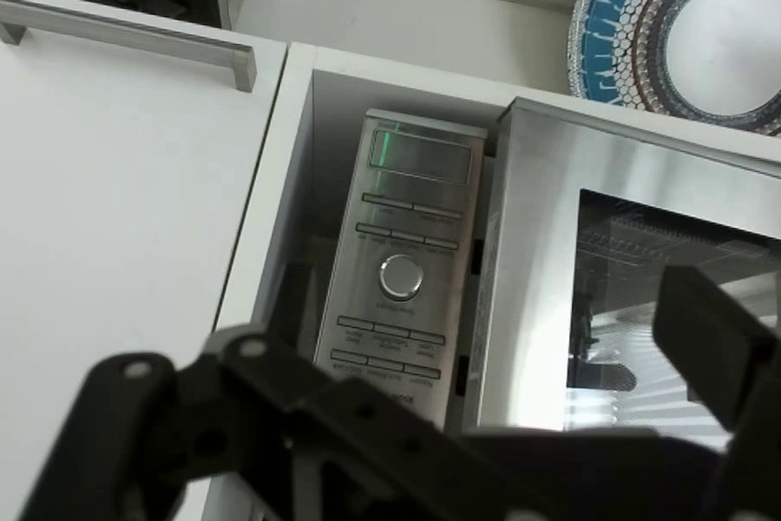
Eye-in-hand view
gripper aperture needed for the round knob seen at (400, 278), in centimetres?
Probably around 2.9 centimetres.
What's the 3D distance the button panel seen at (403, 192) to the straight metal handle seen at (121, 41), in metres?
Best guess: 0.202 metres.
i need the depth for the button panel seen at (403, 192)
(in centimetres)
41.7 centimetres from the camera.
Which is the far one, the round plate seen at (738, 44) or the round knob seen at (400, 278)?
I think the round plate.
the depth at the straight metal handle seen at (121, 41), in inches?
That's 15.7 inches.
